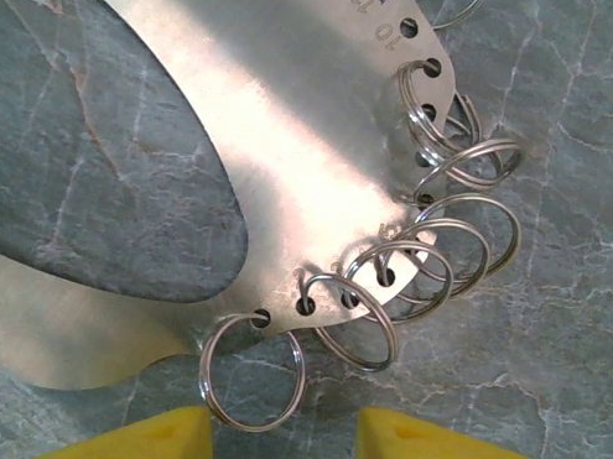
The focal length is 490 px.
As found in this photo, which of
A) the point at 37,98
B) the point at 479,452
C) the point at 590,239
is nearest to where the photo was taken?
the point at 479,452

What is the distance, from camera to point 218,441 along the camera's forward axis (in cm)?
10.1

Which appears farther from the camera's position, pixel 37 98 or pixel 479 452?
pixel 37 98

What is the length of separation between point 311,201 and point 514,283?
52mm

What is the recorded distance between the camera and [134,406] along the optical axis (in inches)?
3.81

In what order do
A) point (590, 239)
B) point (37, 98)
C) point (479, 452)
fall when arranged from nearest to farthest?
1. point (479, 452)
2. point (37, 98)
3. point (590, 239)

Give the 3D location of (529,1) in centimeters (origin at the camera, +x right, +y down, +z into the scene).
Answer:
(5.0, -5.2, 11.3)

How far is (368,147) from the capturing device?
10.5 cm

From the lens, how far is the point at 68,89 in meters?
0.09

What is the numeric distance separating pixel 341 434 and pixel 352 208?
0.165 ft

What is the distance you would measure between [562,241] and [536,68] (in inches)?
1.60

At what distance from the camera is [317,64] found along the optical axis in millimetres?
102

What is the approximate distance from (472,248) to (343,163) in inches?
1.42

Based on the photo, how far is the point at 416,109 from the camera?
106 mm

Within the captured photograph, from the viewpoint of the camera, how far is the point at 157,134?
97 mm

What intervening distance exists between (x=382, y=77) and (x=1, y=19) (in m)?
0.08

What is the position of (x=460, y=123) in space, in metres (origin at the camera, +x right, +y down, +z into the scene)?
(0.034, -0.024, 0.110)

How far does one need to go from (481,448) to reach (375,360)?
0.120 feet

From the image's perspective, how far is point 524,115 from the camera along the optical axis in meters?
0.11

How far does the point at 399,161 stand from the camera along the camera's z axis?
4.20 inches

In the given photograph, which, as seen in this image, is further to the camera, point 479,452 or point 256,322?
point 256,322

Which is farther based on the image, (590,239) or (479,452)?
(590,239)

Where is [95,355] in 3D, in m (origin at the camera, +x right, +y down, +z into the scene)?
(-0.042, 0.025, 0.094)
